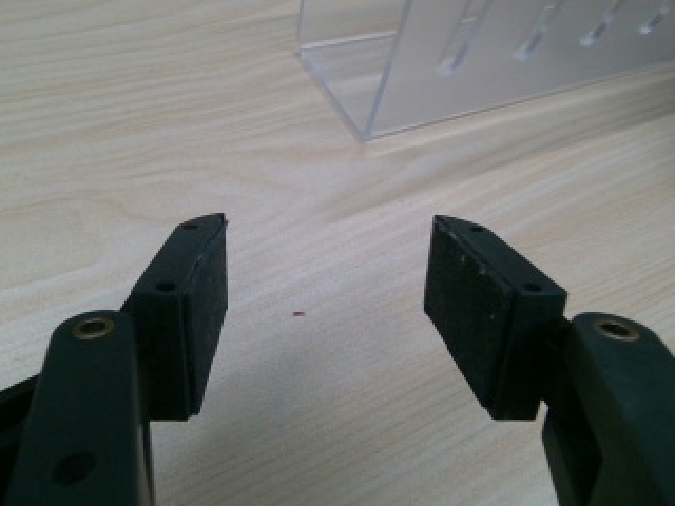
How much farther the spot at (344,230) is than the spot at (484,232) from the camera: 61 millimetres.
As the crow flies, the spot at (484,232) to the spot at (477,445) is 64 millimetres.
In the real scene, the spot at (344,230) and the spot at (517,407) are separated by 89 millimetres, point to point.
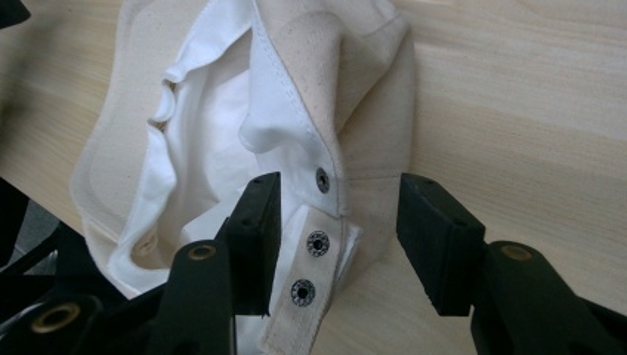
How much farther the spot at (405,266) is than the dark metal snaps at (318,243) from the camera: 63 millimetres.
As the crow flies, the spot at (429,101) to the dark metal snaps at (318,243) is 109 millimetres.
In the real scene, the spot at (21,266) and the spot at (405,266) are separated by 1510 millimetres, point to point.
